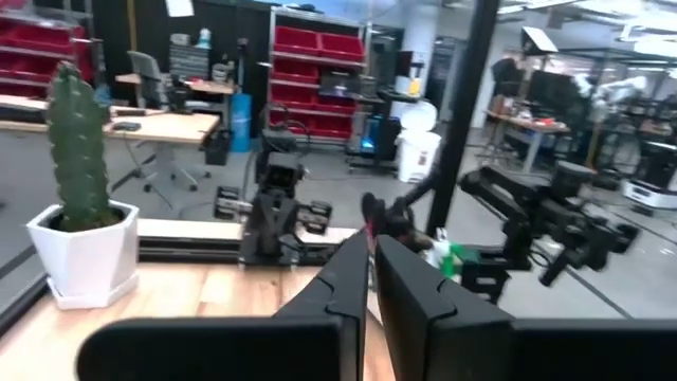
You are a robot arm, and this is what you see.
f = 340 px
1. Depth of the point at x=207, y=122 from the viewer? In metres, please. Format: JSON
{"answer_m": 2.285}
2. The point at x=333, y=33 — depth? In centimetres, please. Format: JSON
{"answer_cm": 450.5}
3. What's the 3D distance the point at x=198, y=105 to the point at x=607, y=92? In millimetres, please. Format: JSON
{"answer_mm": 5312}
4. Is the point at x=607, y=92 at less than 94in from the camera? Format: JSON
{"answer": false}
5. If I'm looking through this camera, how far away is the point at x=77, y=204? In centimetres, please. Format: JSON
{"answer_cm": 52.6}
